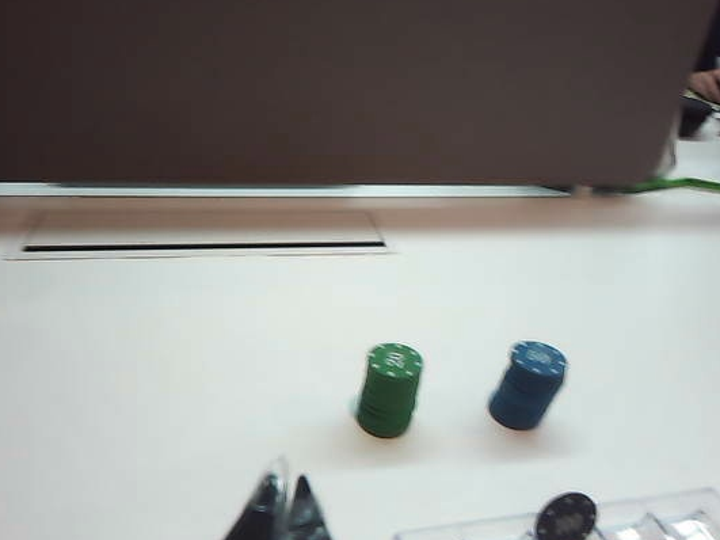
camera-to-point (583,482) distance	41.1 centimeters
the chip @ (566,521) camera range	35.2 centimeters
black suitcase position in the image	can't see any black suitcase
